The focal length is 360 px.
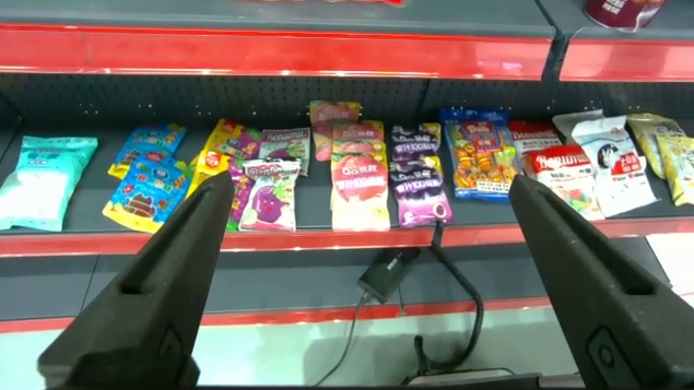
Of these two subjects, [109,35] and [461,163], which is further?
[461,163]

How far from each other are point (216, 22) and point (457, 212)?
1.840ft

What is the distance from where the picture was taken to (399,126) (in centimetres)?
83.2

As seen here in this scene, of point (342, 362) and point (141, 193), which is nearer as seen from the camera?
point (141, 193)

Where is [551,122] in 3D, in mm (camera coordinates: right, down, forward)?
(509, -179, 889)

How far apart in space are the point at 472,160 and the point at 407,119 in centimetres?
19.3

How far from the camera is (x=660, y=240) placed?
3.942 feet

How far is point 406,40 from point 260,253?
0.851 m

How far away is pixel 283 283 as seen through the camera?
1025 millimetres

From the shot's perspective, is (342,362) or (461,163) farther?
(342,362)

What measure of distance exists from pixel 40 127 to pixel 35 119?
0.029 meters

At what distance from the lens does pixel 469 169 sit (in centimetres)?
74.8

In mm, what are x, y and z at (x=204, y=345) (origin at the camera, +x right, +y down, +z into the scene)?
(-401, 428, 998)

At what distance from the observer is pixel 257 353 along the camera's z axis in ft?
3.284

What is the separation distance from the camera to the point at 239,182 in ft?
2.334

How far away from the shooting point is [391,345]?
1030 mm

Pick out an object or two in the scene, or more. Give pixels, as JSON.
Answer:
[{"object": "cable", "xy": [477, 308]}]

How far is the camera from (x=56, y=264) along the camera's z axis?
40.49 inches
